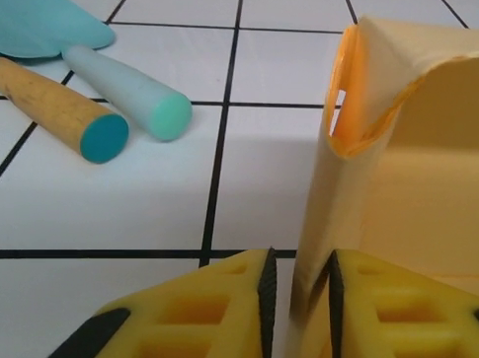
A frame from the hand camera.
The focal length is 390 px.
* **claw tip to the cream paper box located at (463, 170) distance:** 6.0 cm
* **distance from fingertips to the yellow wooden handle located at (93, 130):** 12.8 cm
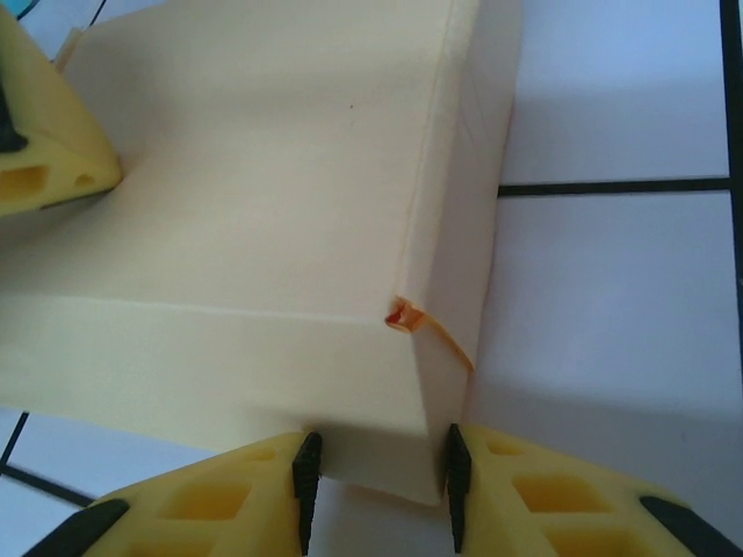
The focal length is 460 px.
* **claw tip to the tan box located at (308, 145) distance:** 6.5 cm
